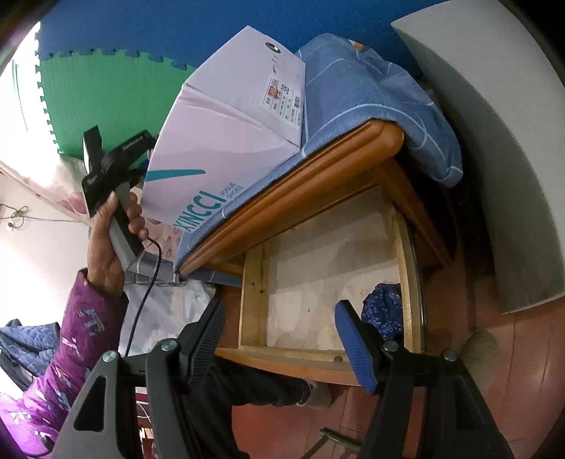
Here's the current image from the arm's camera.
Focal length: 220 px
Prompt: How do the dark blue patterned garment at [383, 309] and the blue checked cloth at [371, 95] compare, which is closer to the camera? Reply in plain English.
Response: Looking at the dark blue patterned garment at [383, 309] and the blue checked cloth at [371, 95], what sits nearer the lens is the blue checked cloth.

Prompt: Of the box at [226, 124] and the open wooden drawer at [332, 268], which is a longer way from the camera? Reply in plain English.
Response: Of the box at [226, 124] and the open wooden drawer at [332, 268], the one with the larger depth is the open wooden drawer.

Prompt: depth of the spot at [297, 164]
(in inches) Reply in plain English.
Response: The spot at [297, 164] has a depth from the camera of 6.8 in.

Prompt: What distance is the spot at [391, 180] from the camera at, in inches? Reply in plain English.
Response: Looking through the camera, the spot at [391, 180] is about 7.8 in away.

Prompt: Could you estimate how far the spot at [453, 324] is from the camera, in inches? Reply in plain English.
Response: The camera is separated from the spot at [453, 324] by 14.6 in.

